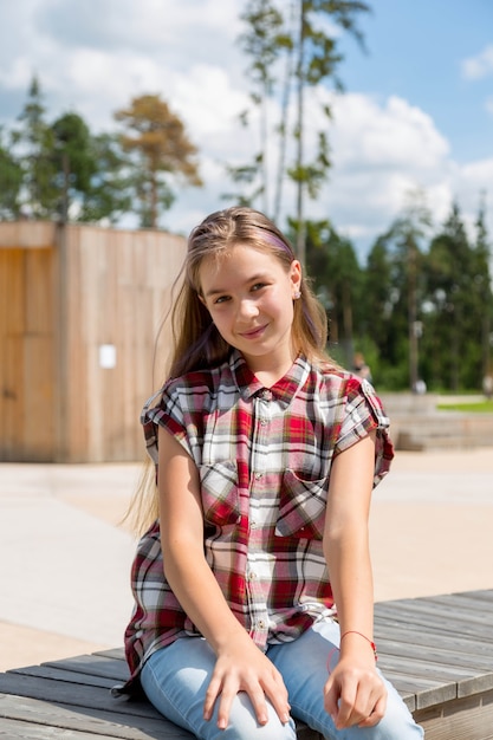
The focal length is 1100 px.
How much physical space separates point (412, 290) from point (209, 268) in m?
55.3

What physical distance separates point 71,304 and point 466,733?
13.7 metres

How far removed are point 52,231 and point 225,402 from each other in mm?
13847

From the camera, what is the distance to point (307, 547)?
8.48 feet

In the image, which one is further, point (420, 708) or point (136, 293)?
point (136, 293)

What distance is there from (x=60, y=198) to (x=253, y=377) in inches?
2370

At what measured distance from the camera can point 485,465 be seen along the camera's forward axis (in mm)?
16703

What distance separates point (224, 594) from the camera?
2502 millimetres

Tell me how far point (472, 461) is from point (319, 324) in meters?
15.2

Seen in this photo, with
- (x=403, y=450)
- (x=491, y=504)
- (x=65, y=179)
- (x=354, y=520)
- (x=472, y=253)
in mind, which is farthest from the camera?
(x=472, y=253)

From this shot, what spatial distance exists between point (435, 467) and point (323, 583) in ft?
45.2

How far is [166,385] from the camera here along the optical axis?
8.72ft

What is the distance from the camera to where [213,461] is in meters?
2.55

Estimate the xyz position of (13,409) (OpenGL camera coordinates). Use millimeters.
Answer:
(-3446, -586, -16281)

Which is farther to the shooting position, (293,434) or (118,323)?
(118,323)

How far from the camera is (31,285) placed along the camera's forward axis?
643 inches

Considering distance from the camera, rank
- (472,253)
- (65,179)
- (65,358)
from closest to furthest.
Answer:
(65,358) < (65,179) < (472,253)

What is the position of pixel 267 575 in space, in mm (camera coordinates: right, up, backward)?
(49, -471, -2529)

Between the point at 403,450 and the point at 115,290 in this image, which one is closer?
the point at 115,290

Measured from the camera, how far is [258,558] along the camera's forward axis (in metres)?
2.52

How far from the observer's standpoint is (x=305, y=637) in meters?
2.53

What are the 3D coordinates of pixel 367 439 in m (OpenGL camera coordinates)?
(0.29, -0.16, -2.62)

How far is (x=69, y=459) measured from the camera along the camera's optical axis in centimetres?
1595
